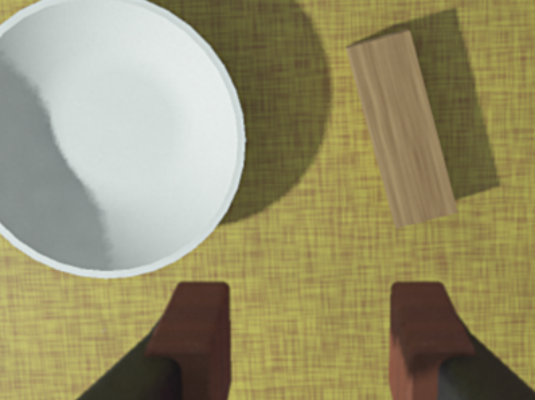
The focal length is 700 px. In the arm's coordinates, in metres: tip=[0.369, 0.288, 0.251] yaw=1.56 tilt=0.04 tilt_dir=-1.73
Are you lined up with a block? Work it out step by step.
Block: pixel (402, 128)
Going straight down, the gripper lands at: (328, 138)
Gap right in the image ≈ 0.031 m
Gap up in the image ≈ 0.008 m
Image right, in the arm's axes = (cos(yaw), sin(yaw)) = (cos(1.56), sin(1.56)) = (0.011, 1.000)
Image up, in the arm's axes = (-sin(yaw), cos(yaw)) = (-1.000, 0.011)
Move = gap right × image right + gap up × image up = 0.031 × (0.011, 1.000) + 0.008 × (-1.000, 0.011) = (-0.008, 0.031) m
Goal = tip + move = (0.369, 0.288) + (-0.008, 0.031) = (0.361, 0.319) m
Distance to move = √((-0.008)² + 0.031²) = 0.032 m
Lined up (within 0.02 m)? 0.032 ≥ 0.02, so no
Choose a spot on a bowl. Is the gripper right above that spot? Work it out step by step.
Bowl: pixel (100, 134)
Going straight down, the gripper lands at: (328, 138)
Gap right in the image ≈ -0.100 m
Gap up in the image ≈ 0.002 m
Image right, in the arm's axes = (cos(yaw), sin(yaw)) = (cos(1.56), sin(1.56)) = (0.011, 1.000)
Image up, in the arm's axes = (-sin(yaw), cos(yaw)) = (-1.000, 0.011)
Move = gap right × image right + gap up × image up = -0.100 × (0.011, 1.000) + 0.002 × (-1.000, 0.011) = (-0.003, -0.100) m
Goal = tip + move = (0.369, 0.288) + (-0.003, -0.100) = (0.366, 0.188) m
Distance to move = √((-0.003)² + (-0.100)²) = 0.100 m
Lined up (within 0.02 m)? 0.100 ≥ 0.02, so no
